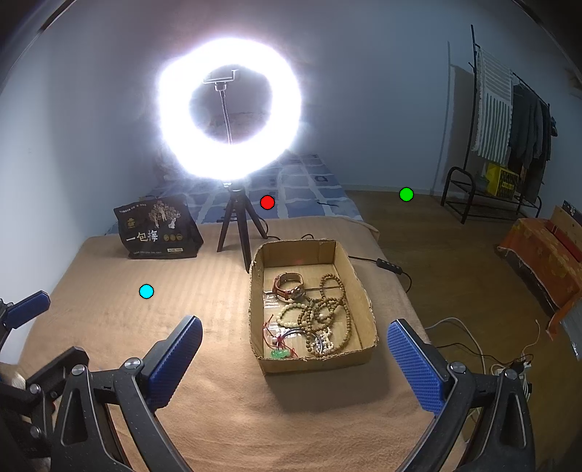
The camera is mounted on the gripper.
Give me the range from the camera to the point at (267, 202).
81.3 centimeters
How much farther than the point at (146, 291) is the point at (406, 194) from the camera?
136.4 centimeters
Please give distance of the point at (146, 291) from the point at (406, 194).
202.4 centimeters
